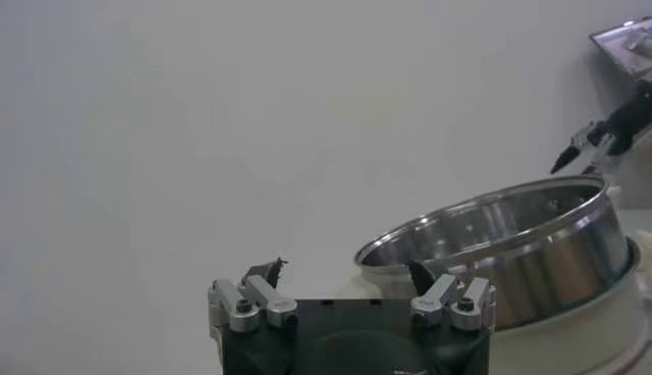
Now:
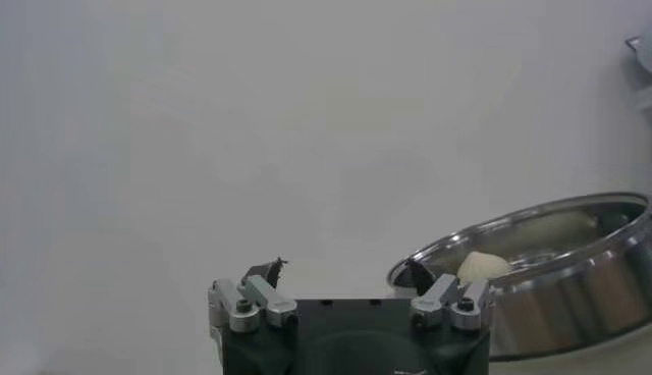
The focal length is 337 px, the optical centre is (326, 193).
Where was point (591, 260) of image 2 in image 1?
[549, 237]
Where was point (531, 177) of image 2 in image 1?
[497, 163]
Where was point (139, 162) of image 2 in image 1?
[96, 136]
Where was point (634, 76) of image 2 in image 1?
[595, 69]
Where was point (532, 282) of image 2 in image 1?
[493, 259]
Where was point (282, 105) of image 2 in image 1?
[252, 81]
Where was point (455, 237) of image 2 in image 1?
[424, 220]
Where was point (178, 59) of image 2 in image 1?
[140, 26]
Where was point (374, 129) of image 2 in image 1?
[346, 110]
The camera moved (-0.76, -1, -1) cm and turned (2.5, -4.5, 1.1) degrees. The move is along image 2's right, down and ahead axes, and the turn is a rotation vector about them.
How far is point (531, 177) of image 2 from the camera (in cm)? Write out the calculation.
In image 1: (497, 163)
Lens distortion: small
With the camera's turn undone = (497, 163) rotated by (-2.5, 4.5, -1.1) degrees = (531, 173)
Disparity in y = 173 - 177 = -4 px, too small to triangulate
Depth by eye ≈ 81.8 cm
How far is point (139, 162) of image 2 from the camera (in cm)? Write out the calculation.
In image 1: (96, 136)
Lens distortion: small
With the camera's turn undone = (96, 136) rotated by (-2.5, 4.5, -1.1) degrees = (133, 157)
Disparity in x = 133 - 139 = -6 px, too small to triangulate
Depth by eye ≈ 69.6 cm
